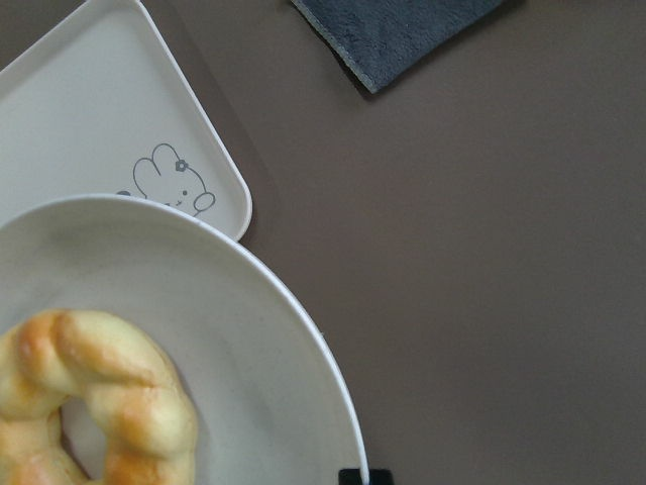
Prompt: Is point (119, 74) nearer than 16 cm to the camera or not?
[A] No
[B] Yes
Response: A

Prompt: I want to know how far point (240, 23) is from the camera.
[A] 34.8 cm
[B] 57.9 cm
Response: A

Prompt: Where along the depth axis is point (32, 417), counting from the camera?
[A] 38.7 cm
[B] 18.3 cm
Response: B

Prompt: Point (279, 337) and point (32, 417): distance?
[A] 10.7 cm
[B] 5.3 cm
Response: A

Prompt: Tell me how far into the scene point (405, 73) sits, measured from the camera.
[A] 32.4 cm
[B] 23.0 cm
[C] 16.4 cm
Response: A

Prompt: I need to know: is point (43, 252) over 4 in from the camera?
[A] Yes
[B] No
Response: A

